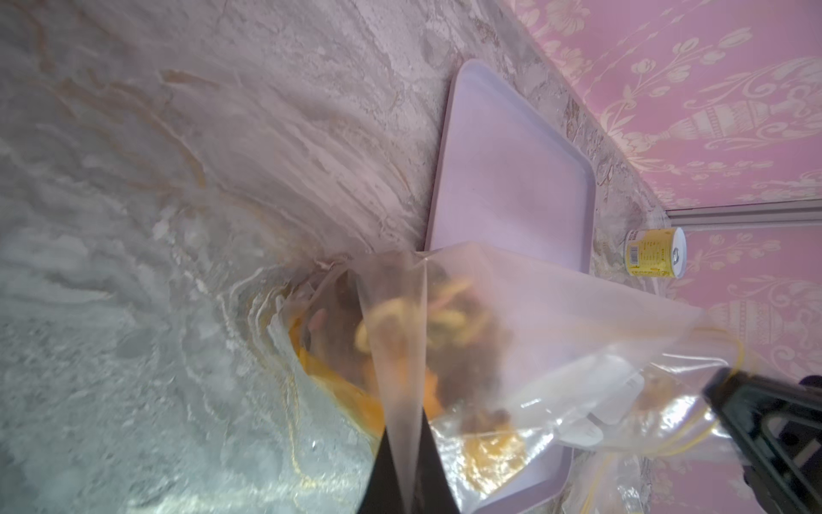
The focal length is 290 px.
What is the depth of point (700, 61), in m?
0.335
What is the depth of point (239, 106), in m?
0.158
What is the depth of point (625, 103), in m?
0.417
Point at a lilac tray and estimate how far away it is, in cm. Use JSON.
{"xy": [515, 189], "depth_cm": 29.9}
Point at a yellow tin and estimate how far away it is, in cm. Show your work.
Pixel: (655, 249)
Edges: (655, 229), (655, 276)
Size in the image = 276 - 229 = 47 px
Real size ≈ 7.0 cm
Depth = focal length · real size / size in the image = 290 · 7.0 / 47 = 43.2 cm
